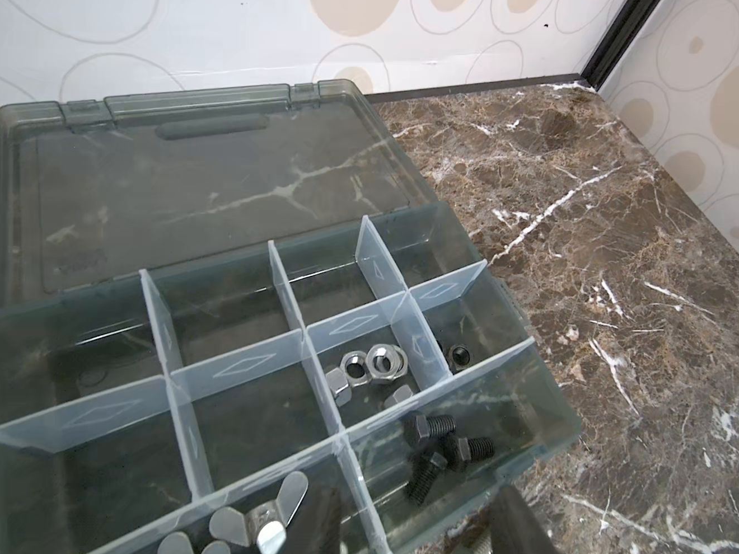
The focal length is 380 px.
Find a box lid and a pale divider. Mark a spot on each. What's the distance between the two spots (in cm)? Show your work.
Box lid: pixel (138, 181), depth ≈ 30.8 cm
Pale divider: pixel (190, 442), depth ≈ 19.6 cm
Difference across the image ≈ 19.3 cm
Depth difference = 30.8 - 19.6 = 11.2 cm
Distance = √(difference across the image² + depth difference²) = √(19.3² + 11.2²) = 22.3 cm
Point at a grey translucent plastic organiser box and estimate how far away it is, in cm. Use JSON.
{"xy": [138, 389], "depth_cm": 19.4}
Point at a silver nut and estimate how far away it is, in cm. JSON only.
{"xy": [339, 375], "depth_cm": 25.0}
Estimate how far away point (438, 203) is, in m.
0.32
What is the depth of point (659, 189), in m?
0.50
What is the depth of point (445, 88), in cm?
50.4
